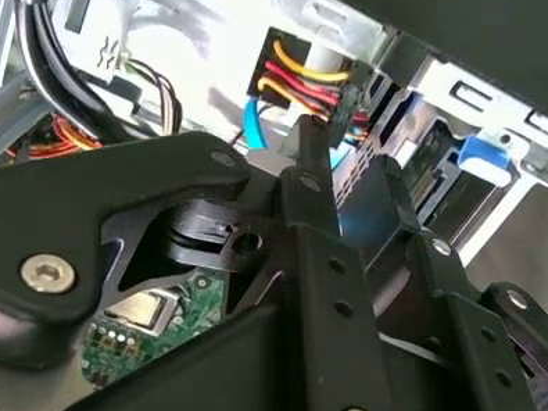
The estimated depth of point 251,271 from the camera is 11.3 centimeters.
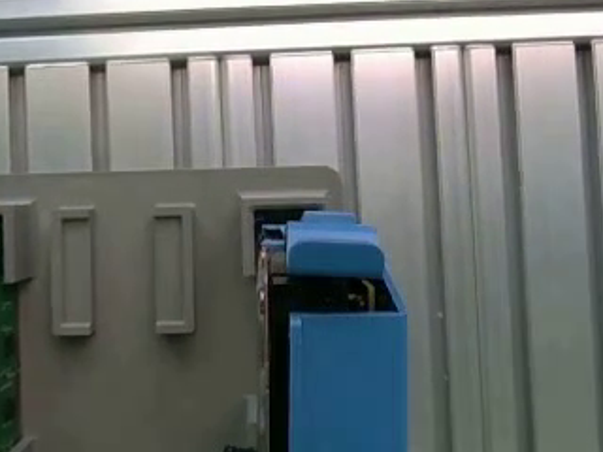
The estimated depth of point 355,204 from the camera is 36.4 centimeters.
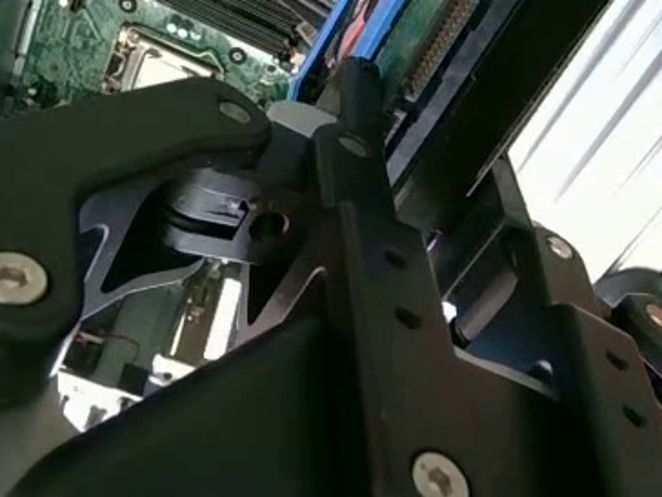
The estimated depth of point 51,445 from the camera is 6.9 centimeters.
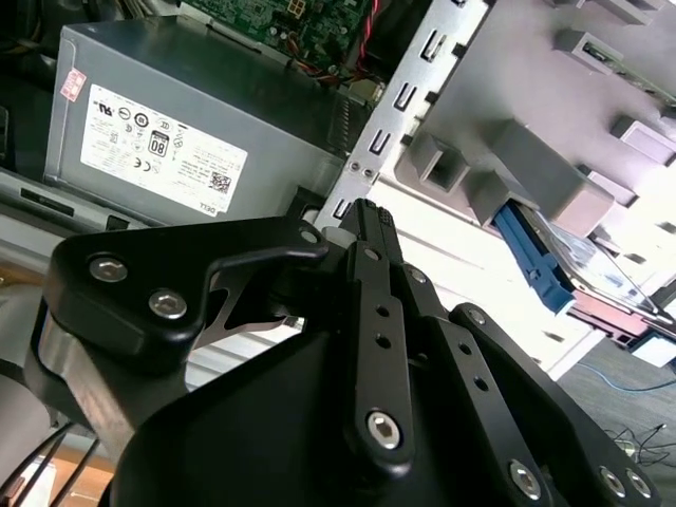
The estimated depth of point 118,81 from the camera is 19.2 centimeters.
